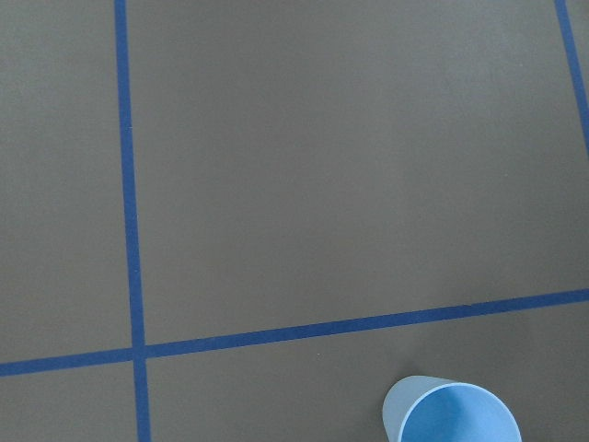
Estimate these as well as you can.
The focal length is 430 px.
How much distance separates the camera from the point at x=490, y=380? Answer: 35.1 cm
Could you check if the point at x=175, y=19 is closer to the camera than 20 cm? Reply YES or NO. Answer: NO
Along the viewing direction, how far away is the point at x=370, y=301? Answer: 35.6 cm
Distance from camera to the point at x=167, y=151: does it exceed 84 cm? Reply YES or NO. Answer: NO
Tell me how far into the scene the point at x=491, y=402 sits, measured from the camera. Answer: 29.4 cm
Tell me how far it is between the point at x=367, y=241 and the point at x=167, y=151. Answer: 18.7 cm
